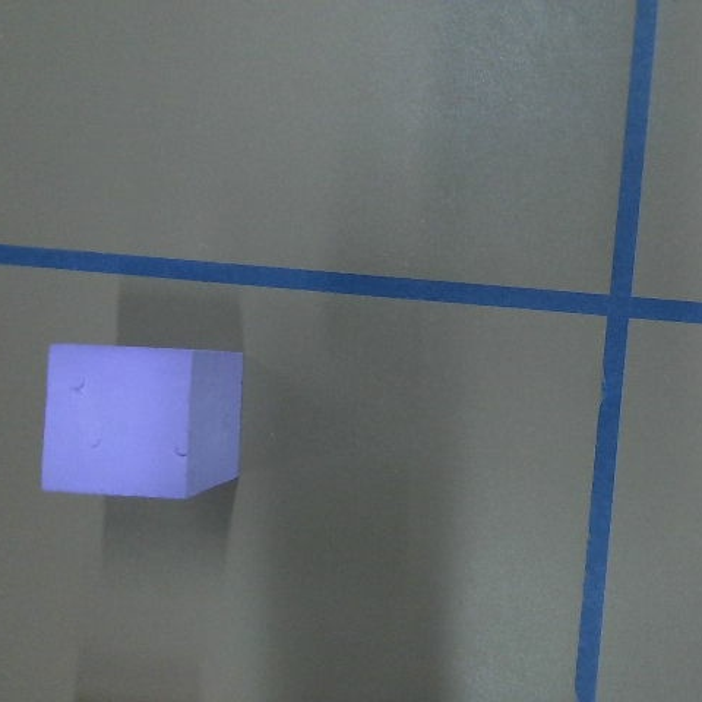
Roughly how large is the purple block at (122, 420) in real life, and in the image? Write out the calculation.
Physical size: about 8.3 cm
Edges: (46, 417), (239, 426)
Size in the image = sqrt((239 - 46)^2 + (426 - 417)^2) = 193 px
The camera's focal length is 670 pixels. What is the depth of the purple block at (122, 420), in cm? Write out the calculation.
Depth = focal length * physical size / size in the image = 670 * 8.3 / 193 = 28.8 cm
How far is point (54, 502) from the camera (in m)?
0.34
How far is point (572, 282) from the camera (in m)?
0.33
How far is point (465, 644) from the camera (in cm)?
33.0
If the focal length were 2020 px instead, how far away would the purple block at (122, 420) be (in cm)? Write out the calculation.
Depth = focal length * physical size / size in the image = 2020 * 8.3 / 193 = 86.9 cm
